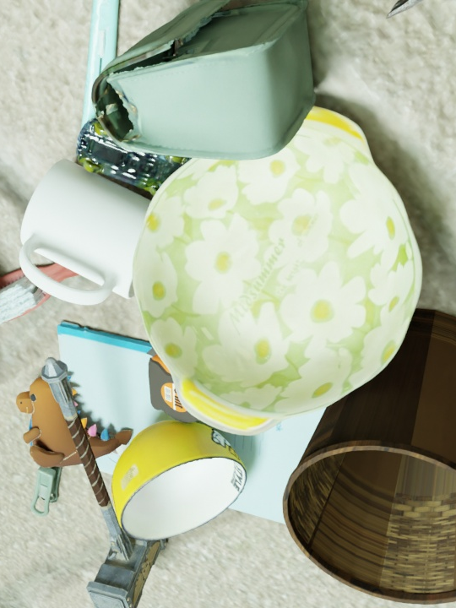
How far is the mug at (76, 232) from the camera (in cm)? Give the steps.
Edges: (92, 173), (68, 301)
Actual size ≈ 9.7 cm
Apparent size = √((92 - 68)² + (301 - 173)²) = 130 px
Focal length ≈ 770 px
Distance from the camera = focal length × actual size / apparent size = 770 × 9.7 / 130 = 57.5 cm
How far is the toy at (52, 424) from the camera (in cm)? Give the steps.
Edges: (17, 396), (112, 451)
Actual size ≈ 10.4 cm
Apparent size = √((112 - 17)² + (451 - 396)²) = 110 px
Distance from the camera = focal length × actual size / apparent size = 770 × 10.4 / 110 = 72.8 cm
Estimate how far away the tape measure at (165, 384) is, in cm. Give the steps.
Edges: (149, 351), (192, 422)
Actual size ≈ 7.0 cm
Apparent size = √((192 - 149)² + (422 - 351)²) = 83 px
Distance from the camera = focal length × actual size / apparent size = 770 × 7.0 / 83 = 64.9 cm
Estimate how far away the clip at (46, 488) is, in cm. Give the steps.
Edges: (50, 467), (42, 515)
Actual size ≈ 5.2 cm
Apparent size = √((50 - 42)² + (515 - 467)²) = 49 px
Distance from the camera = focal length × actual size / apparent size = 770 × 5.2 / 49 = 81.7 cm
